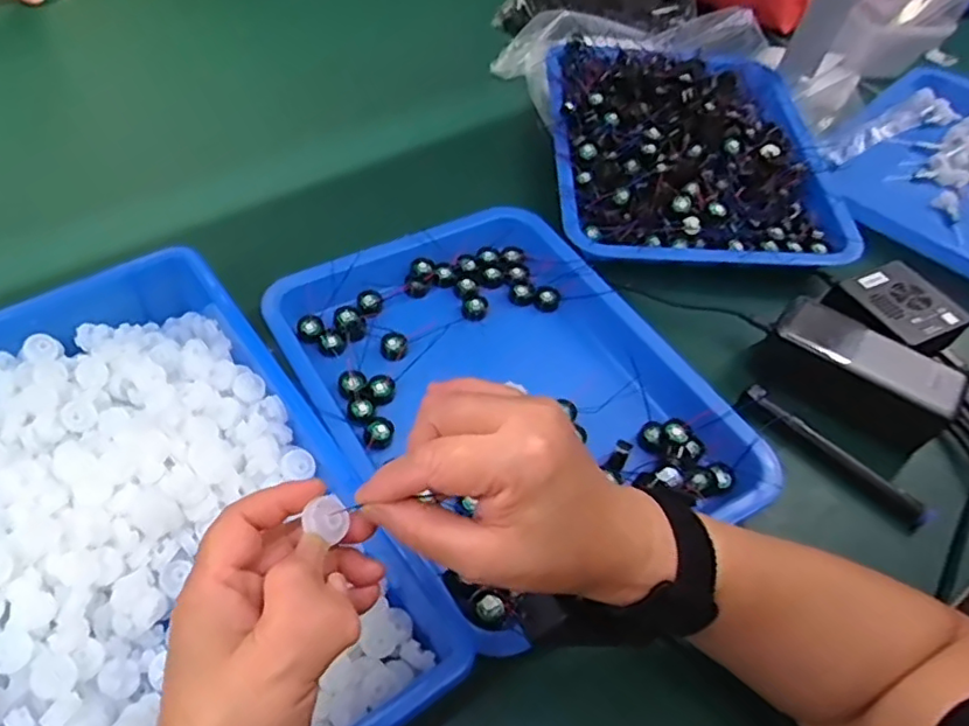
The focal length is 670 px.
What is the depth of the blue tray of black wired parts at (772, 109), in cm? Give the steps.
Edges: (560, 216), (859, 228)
Actual size: about 29.3 cm
Apparent size = sqrt((859 - 560)^2 + (228 - 216)^2) = 299 px
Depth = focal length * actual size / apparent size = 670 * 29.3 / 299 = 65.7 cm
